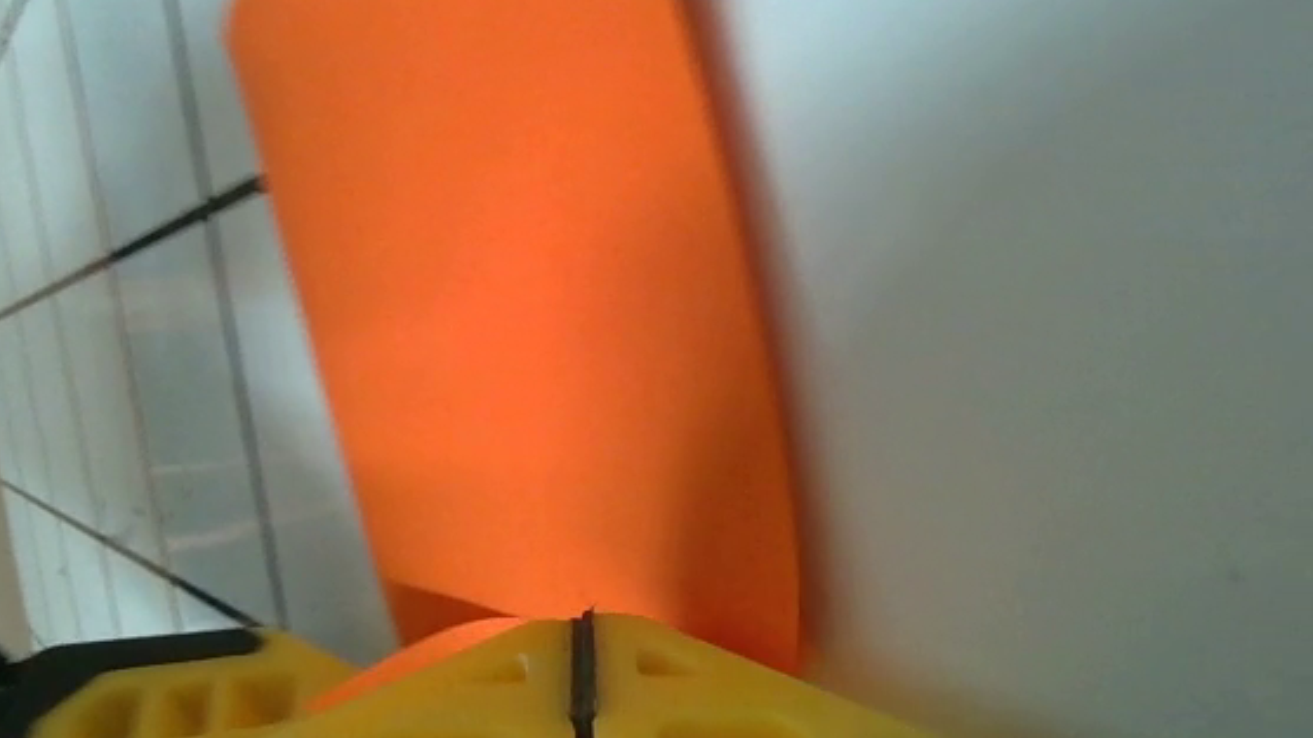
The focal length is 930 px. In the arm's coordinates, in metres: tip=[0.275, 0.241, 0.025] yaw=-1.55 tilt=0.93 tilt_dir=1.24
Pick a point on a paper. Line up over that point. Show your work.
Paper: pixel (496, 220)
Spot straight below the gripper: (696, 618)
Error right in the picture ≈ -0.033 m
Error up in the picture ≈ 0.042 m
Picture right, in the arm's axes = (cos(yaw), sin(yaw)) = (cos(-1.55), sin(-1.55)) = (0.021, -1.000)
Picture up, in the arm's axes = (-sin(yaw), cos(yaw)) = (1.000, 0.021)
Move = error right × picture right + error up × picture up = -0.033 × (0.021, -1.000) + 0.042 × (1.000, 0.021) = (0.041, 0.034) m
New position = tip + move = (0.275, 0.241) + (0.041, 0.034) = (0.316, 0.275) m
Distance to move = √(0.041² + 0.034²) = 0.053 m
Already lined up (within 0.02 m)? 0.053 ≥ 0.02, so no
